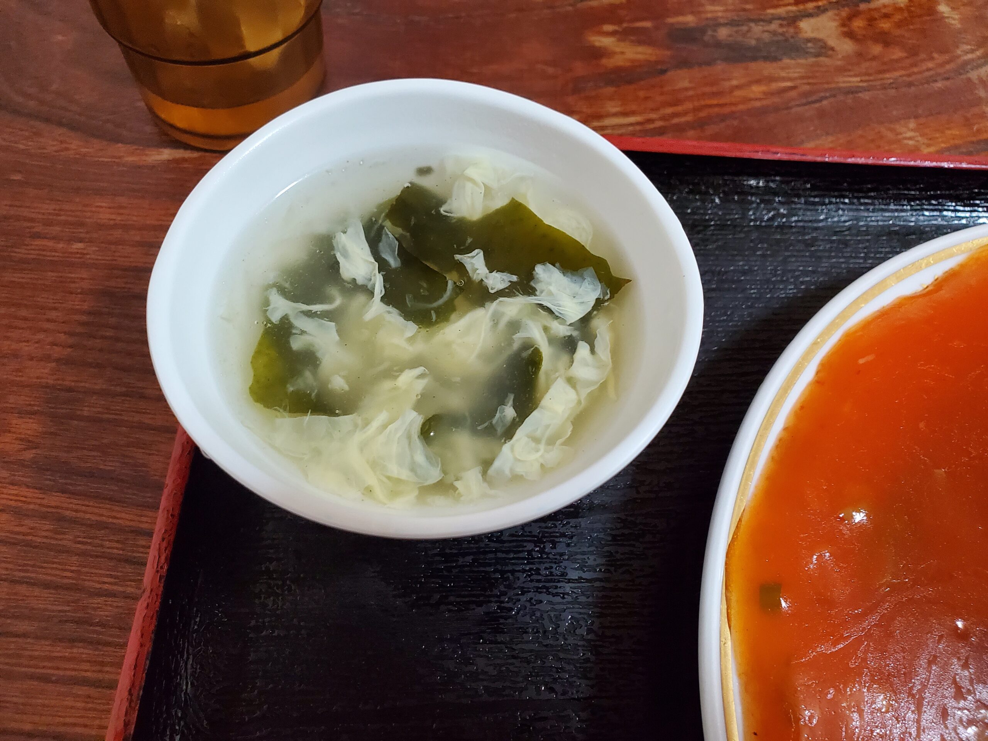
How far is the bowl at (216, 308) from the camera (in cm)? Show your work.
Endpoints: (146, 308), (703, 308)
Physical size ≈ 13.6 cm
Apparent size = 703 - 146 = 557 px
Focal length ≈ 740 px
Distance from the camera = focal length · physical size / apparent size = 740 · 13.6 / 557 = 18.1 cm
